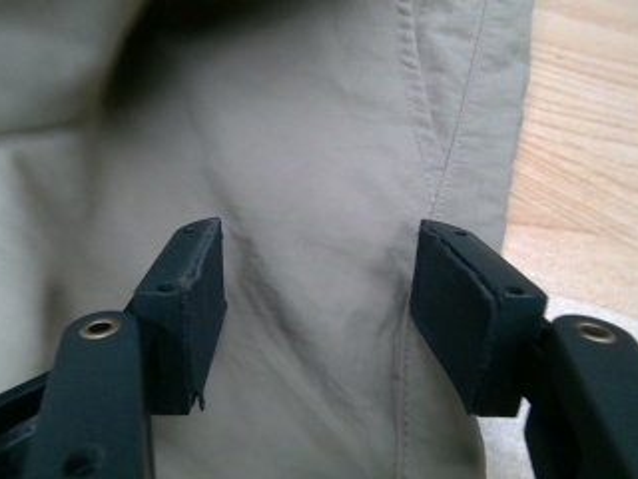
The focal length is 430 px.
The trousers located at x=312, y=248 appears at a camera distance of 0.102 m.
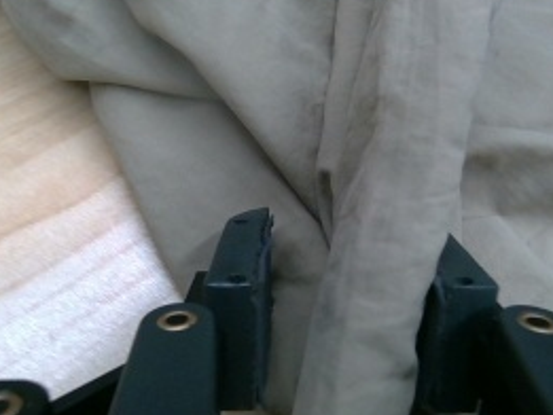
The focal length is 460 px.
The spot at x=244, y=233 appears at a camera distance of 0.092 m.
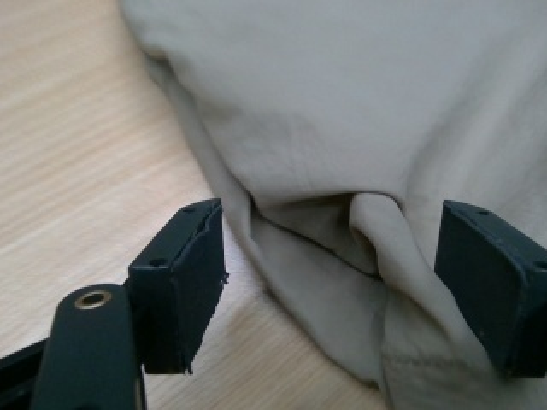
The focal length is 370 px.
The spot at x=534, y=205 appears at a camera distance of 0.100 m.
